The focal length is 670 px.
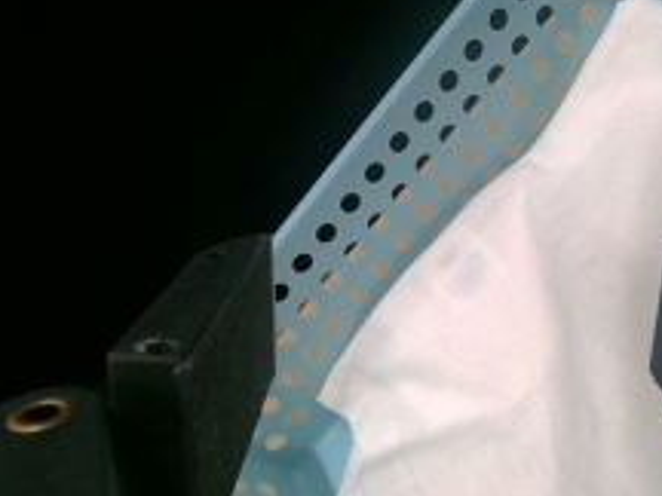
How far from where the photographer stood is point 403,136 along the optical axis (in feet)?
0.86

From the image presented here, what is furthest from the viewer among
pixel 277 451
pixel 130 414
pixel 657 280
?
pixel 277 451

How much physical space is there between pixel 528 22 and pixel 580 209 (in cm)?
8.0

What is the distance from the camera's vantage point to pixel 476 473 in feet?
0.76

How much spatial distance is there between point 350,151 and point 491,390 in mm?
104

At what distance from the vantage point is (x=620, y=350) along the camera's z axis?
0.21 meters

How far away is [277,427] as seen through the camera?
0.30 metres

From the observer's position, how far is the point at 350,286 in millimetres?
280

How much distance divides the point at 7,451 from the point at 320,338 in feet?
0.73

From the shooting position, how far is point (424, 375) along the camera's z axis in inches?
10.30

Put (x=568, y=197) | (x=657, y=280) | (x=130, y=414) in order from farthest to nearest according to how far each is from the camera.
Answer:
(x=568, y=197) → (x=657, y=280) → (x=130, y=414)

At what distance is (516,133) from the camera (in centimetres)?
27.5

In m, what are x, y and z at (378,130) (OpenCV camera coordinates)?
(0.019, -0.045, 0.255)

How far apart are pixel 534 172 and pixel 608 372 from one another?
0.284 ft

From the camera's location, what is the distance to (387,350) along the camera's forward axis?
277 millimetres

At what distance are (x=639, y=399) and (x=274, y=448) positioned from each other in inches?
6.40

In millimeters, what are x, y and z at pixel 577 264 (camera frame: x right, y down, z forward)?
(88, 6, 229)

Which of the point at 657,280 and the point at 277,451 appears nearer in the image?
the point at 657,280

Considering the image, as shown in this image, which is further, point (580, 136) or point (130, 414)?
point (580, 136)

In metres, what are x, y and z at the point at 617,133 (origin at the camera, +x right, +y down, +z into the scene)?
(0.105, -0.042, 0.234)

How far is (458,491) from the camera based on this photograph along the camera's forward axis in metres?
0.23

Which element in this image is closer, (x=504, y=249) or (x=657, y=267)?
(x=657, y=267)
